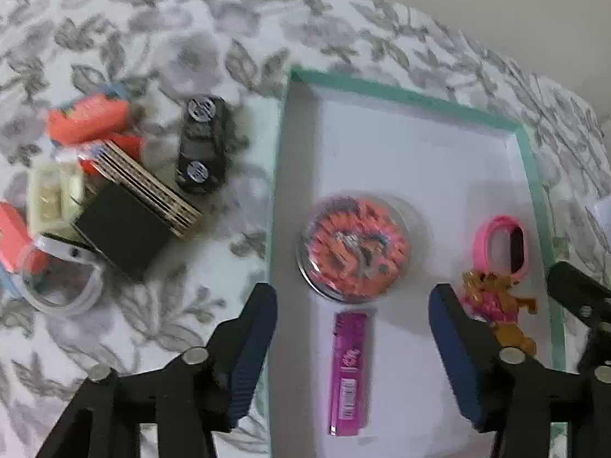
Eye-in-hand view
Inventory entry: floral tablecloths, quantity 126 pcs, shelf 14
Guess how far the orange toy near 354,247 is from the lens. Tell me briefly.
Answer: From the viewpoint of this photo, the orange toy near 354,247 is 0.206 m away.
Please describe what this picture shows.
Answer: A black two-fingered gripper is over a white tray with a green rim that holds a round clear container, a purple stick-like item, a pink band and a small brown figure, while a pile of small items and a black toy car or key fob-like object lie to the left on a floral cloth.
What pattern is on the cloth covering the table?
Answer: Grey flowers and leaves
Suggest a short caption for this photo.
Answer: Gripper over a tray of small items
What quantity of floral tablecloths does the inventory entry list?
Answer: 126 pcs
